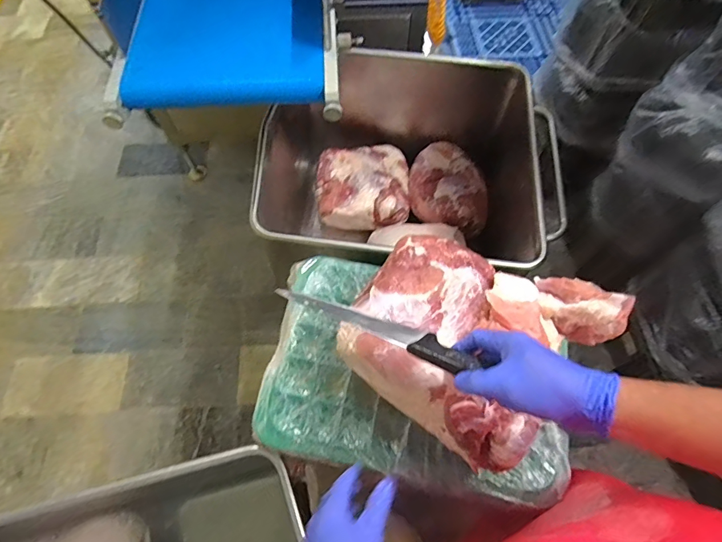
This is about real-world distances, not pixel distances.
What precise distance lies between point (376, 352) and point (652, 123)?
957 millimetres

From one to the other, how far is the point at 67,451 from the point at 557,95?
1932 millimetres

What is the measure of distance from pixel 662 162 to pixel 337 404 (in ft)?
3.255

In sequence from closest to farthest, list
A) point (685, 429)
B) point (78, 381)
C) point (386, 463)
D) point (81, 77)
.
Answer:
point (685, 429)
point (386, 463)
point (78, 381)
point (81, 77)

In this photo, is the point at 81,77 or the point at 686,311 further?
the point at 81,77

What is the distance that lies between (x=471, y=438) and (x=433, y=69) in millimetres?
1044

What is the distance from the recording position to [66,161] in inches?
70.69

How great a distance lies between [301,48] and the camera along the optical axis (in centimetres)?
82.9

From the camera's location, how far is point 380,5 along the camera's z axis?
1171 mm

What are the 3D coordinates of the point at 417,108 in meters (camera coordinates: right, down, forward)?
(0.185, -0.535, 1.384)

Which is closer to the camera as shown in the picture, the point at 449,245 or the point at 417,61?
the point at 449,245

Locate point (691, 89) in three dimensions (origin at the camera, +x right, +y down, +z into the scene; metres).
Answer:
(0.789, -0.432, 1.005)

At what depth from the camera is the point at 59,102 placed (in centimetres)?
195.9

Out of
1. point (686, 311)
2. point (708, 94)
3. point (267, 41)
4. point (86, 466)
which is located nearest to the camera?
point (267, 41)

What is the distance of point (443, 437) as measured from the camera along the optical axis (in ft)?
2.013

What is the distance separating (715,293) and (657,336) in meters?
0.250

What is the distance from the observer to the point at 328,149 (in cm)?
142.7

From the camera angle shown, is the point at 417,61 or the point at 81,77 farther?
the point at 81,77

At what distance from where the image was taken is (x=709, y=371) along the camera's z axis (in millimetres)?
1041

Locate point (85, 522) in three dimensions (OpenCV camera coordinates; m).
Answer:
(-0.579, 0.530, 0.886)

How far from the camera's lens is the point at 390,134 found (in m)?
1.457

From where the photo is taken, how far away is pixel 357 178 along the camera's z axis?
4.461ft

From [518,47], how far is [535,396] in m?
1.999
